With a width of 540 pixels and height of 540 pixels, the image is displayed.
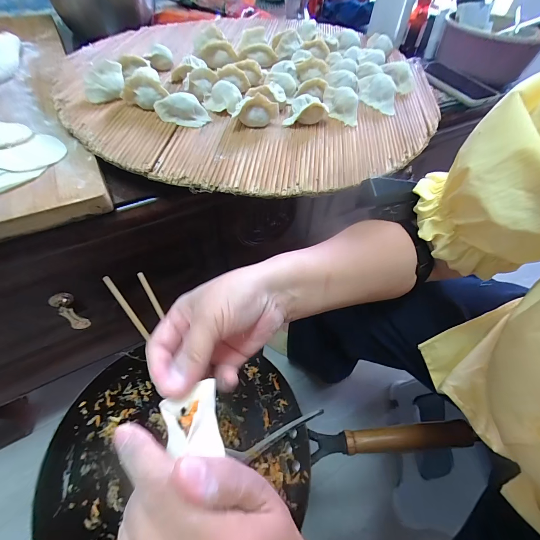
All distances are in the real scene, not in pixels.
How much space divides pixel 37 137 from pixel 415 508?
88.4 cm

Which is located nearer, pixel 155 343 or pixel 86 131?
pixel 155 343

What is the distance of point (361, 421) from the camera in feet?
2.16

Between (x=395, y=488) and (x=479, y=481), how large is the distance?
0.16m

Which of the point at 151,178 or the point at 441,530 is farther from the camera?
the point at 441,530

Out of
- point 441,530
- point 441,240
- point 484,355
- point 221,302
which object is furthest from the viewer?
point 441,530

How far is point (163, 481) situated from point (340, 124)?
1.490 feet

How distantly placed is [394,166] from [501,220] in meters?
0.21

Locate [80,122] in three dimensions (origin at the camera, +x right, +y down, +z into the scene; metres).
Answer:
(-0.240, -0.187, 0.355)

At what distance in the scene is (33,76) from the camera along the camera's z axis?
0.47 meters

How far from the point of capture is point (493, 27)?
0.58 meters

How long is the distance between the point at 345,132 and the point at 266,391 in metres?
0.41

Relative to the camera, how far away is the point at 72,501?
12.36 inches

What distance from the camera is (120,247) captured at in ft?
1.33

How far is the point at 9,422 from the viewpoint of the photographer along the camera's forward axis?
0.58m

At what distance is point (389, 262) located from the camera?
0.28 m

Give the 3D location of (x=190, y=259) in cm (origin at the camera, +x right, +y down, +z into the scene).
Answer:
(-13.8, -1.9, 49.0)

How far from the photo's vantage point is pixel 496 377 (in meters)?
0.21

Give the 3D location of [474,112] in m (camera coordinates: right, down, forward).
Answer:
(0.404, -0.310, 0.556)

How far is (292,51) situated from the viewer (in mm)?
500

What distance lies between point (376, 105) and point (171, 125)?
12.61 inches

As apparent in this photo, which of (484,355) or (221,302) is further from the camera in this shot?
(484,355)

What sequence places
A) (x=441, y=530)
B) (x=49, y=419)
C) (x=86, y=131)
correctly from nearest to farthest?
1. (x=86, y=131)
2. (x=441, y=530)
3. (x=49, y=419)
